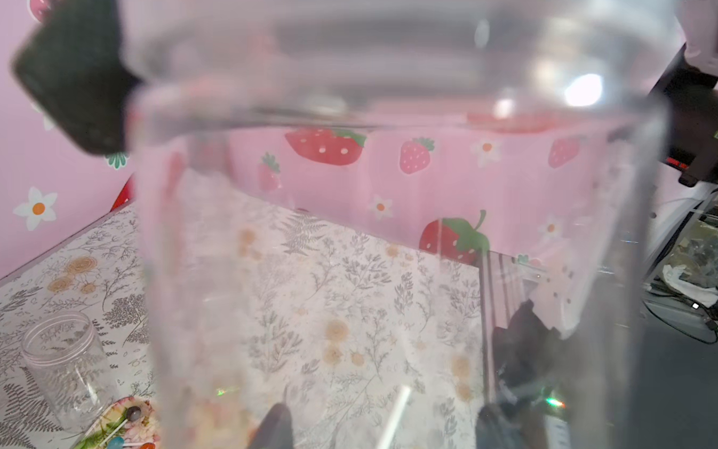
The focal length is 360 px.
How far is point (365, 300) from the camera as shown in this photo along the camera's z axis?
591mm

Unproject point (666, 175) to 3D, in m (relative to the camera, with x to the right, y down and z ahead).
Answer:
(0.296, -0.044, 0.318)

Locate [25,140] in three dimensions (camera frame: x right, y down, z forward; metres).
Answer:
(-0.477, -0.116, 0.555)

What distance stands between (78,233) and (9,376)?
0.265 metres

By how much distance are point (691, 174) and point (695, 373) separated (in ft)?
1.462

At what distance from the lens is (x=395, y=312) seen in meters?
0.569

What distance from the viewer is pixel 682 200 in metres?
0.312

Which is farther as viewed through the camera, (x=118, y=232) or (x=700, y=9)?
(x=118, y=232)

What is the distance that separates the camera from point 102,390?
0.450m

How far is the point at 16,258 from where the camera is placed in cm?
57.6

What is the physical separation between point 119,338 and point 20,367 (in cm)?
9.8

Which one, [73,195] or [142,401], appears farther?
[73,195]

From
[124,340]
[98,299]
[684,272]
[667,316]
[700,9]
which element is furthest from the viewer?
[684,272]

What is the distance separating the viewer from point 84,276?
0.588 metres

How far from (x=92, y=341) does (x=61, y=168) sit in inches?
11.62

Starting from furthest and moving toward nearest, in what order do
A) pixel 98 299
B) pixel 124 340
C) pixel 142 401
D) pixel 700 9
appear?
1. pixel 98 299
2. pixel 124 340
3. pixel 142 401
4. pixel 700 9

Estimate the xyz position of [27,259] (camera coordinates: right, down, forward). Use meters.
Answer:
(-0.502, 0.047, 0.592)

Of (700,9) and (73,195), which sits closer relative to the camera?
(700,9)

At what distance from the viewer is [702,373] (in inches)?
21.32

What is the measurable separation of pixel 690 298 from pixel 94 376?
3.320 feet

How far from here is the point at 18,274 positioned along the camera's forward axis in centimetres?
57.6

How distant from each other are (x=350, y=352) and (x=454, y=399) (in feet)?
0.529

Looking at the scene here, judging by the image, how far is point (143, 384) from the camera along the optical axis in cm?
46.3
